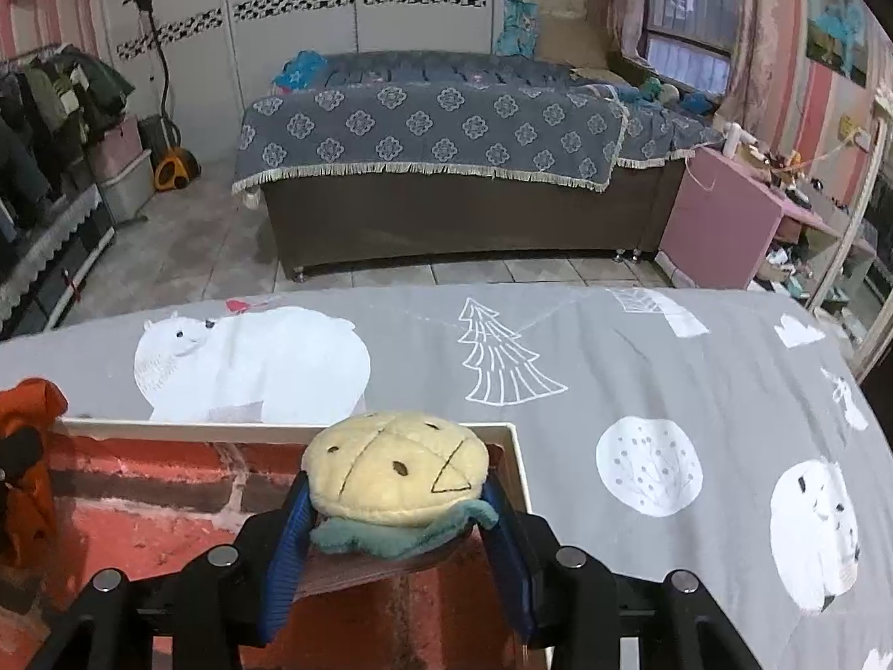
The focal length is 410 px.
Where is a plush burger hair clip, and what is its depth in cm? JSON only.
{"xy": [393, 482], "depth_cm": 10.4}
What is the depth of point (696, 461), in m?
0.16
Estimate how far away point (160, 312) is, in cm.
25.8
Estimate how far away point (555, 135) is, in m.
1.10
